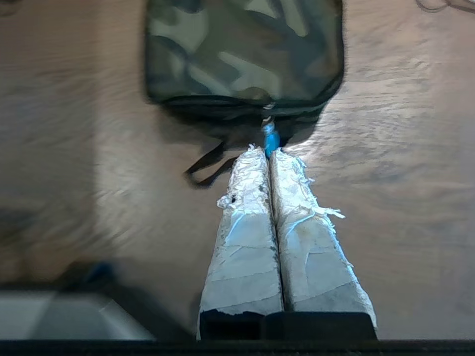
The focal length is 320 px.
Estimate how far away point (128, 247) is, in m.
0.67
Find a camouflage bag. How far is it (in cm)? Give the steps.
Location: (244, 49)
Endpoints: (146, 93), (335, 93)
Size in the image = 335 − 146 = 189 px
True size ≈ 29.0 cm
Depth = focal length × true size ÷ size in the image = 320 × 29.0 ÷ 189 = 49.1 cm
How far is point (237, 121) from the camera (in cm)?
65.7
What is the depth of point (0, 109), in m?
0.70
